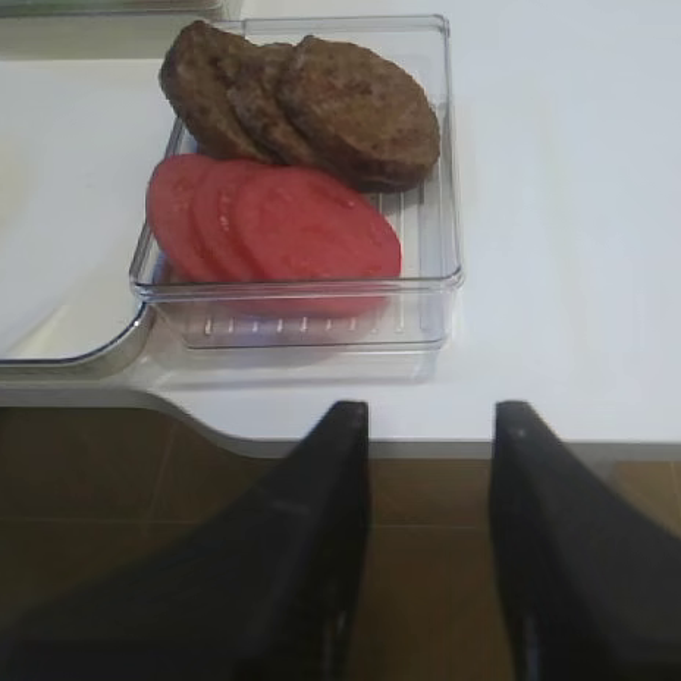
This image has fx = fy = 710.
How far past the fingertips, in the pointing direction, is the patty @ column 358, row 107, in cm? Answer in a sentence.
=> In the pointing direction, the distance still to close between the jaws and the patty @ column 358, row 107 is 27.4 cm.
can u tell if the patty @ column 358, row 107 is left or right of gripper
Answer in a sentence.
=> To bring the tool in line with the patty @ column 358, row 107, nudge it left.
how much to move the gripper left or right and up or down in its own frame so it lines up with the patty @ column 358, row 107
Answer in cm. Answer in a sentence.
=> In the gripper's frame, pointing the fingers straight at the patty @ column 358, row 107 calls for a shift of 3.5 cm left and 2.8 cm up.
